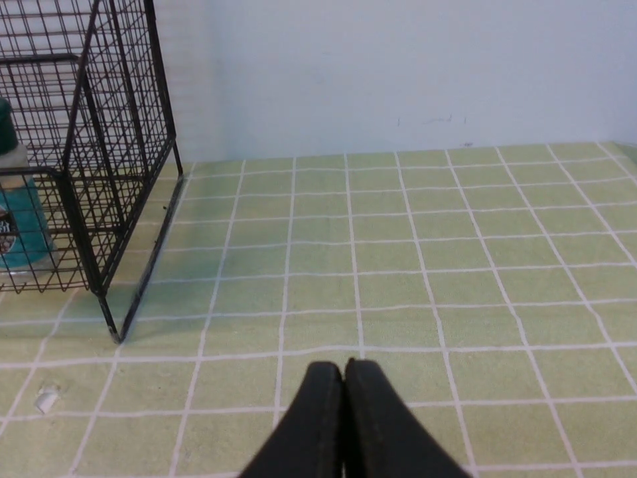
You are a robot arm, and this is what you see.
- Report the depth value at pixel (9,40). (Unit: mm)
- It's roughly 521 millimetres from the lens.
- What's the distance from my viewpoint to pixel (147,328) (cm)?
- Around 38.2 centimetres.
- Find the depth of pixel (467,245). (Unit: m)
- Around 0.441 metres.
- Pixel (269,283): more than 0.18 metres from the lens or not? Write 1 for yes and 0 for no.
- 1
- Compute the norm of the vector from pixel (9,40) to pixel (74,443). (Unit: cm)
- I'd say 37.3 centimetres.
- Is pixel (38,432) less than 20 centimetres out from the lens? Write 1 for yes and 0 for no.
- 0
